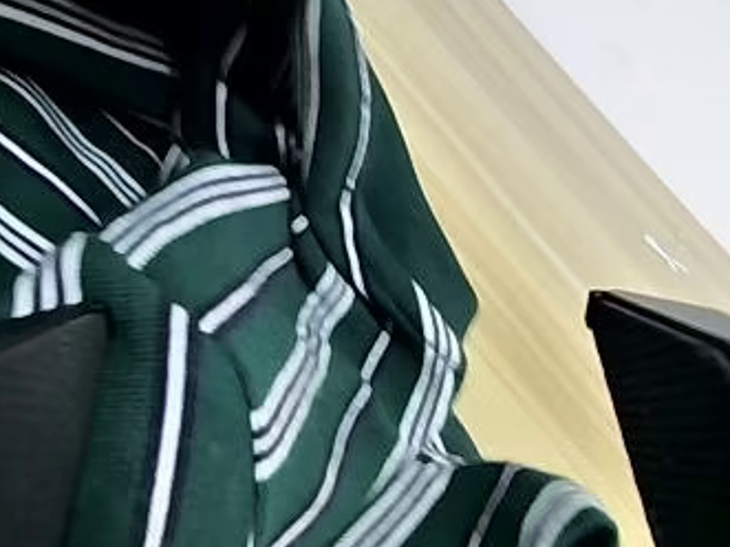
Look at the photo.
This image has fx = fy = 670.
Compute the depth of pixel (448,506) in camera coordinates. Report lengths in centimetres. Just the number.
15.6

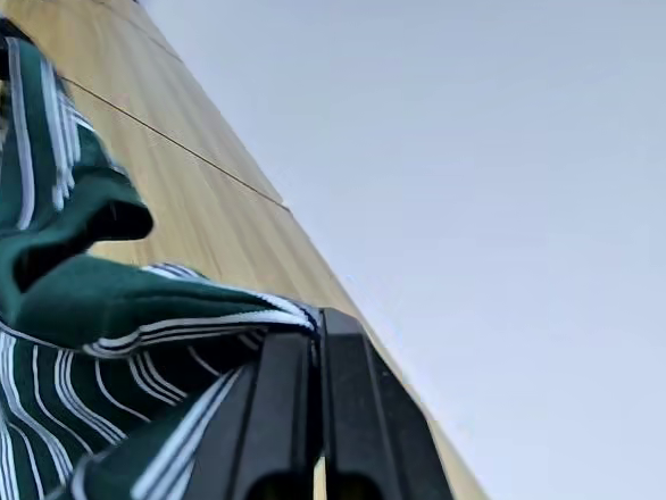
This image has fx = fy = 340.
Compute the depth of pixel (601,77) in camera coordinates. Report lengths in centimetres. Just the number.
51.3

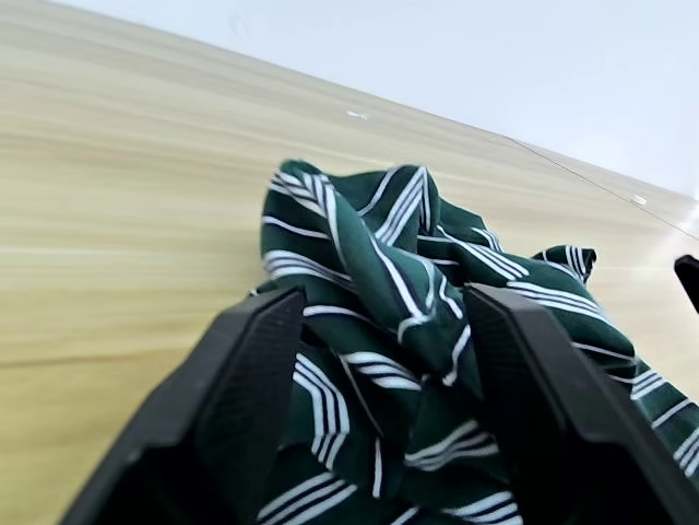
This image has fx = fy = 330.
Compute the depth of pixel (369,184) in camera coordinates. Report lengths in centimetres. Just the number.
15.9

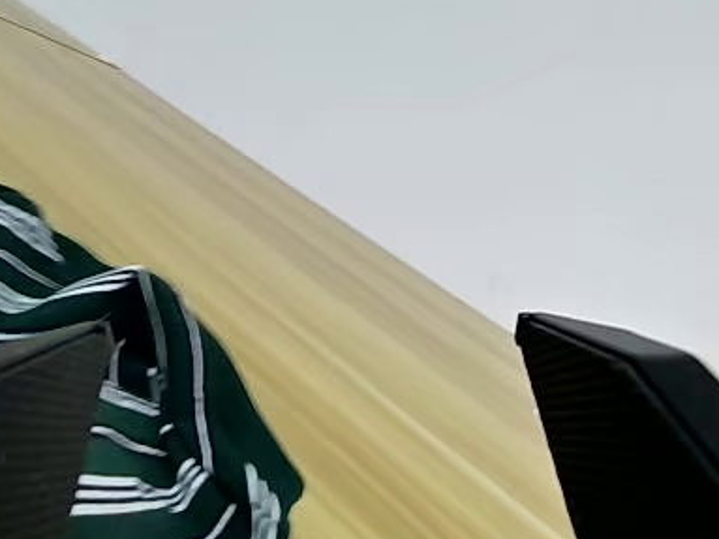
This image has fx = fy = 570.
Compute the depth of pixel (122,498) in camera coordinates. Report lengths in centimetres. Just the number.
16.2

